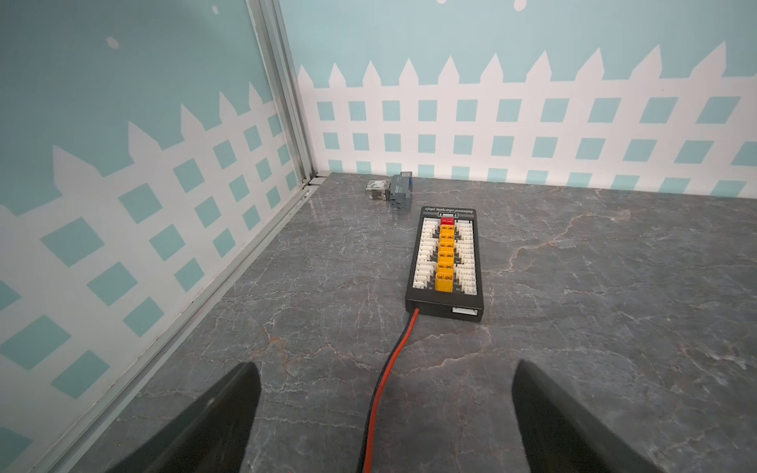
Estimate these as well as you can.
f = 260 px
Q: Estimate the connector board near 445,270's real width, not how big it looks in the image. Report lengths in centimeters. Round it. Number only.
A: 7
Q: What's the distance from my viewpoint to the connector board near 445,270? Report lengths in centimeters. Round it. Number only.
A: 25
